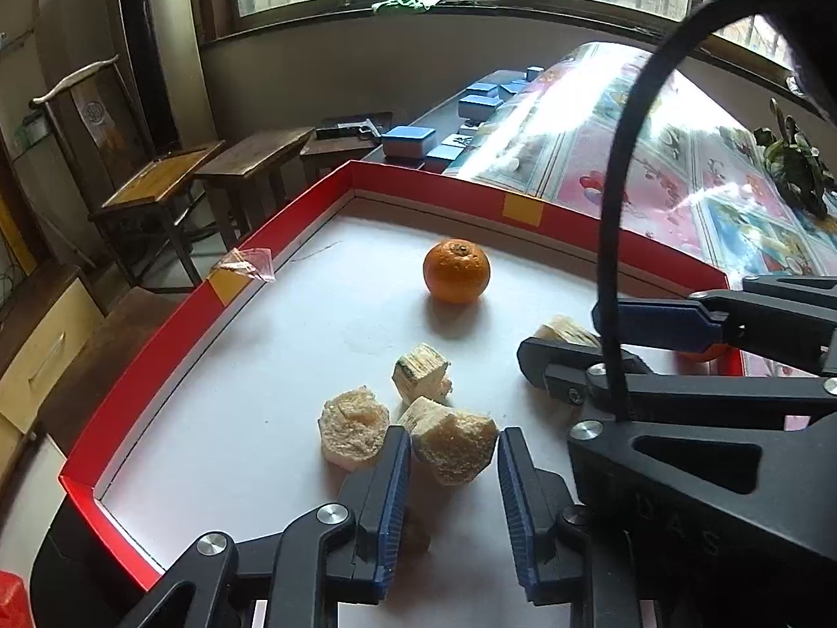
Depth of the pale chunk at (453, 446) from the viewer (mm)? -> About 115 millimeters.
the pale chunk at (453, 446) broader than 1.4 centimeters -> Yes.
